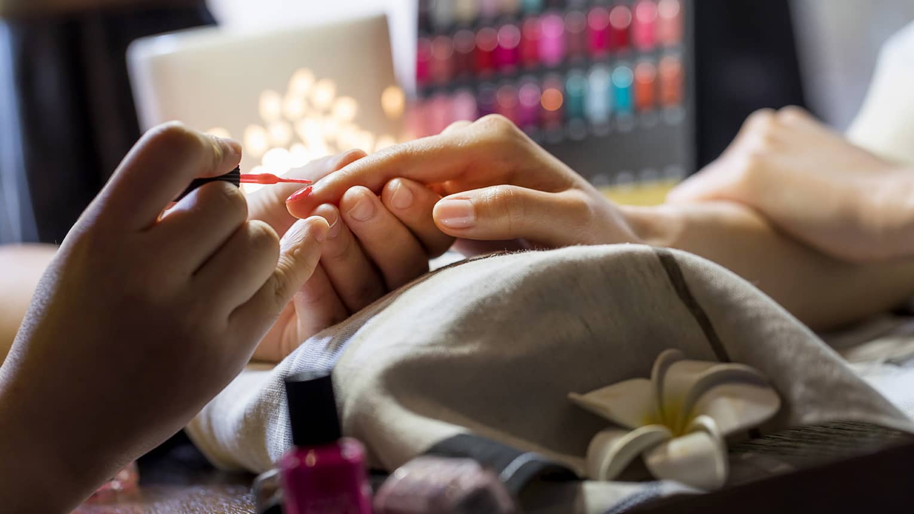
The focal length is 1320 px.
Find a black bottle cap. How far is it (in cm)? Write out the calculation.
Position in the image: (313, 409)
Opposite edges: (306, 372), (318, 446)
Span in the image = sqrt((318 - 306)**2 + (446 - 372)**2) = 75 px
Real span ~ 2.1 cm
Distance from the camera = focal length * real span / span in the image = 1320 * 2.1 / 75 = 37.0 cm
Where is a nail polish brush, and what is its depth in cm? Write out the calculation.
Position in the image: (241, 180)
Opposite edges: (174, 199), (309, 180)
Span in the image = sqrt((309 - 174)**2 + (199 - 180)**2) = 136 px
Real span ~ 4.8 cm
Distance from the camera = focal length * real span / span in the image = 1320 * 4.8 / 136 = 46.6 cm
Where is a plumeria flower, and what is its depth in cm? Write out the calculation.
Position in the image: (676, 419)
Opposite edges: (591, 443), (777, 393)
Span in the image = sqrt((777 - 591)**2 + (443 - 393)**2) = 193 px
Real span ~ 6.2 cm
Distance from the camera = focal length * real span / span in the image = 1320 * 6.2 / 193 = 42.4 cm
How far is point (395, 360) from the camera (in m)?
0.423
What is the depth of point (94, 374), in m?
0.410
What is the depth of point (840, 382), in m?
0.429
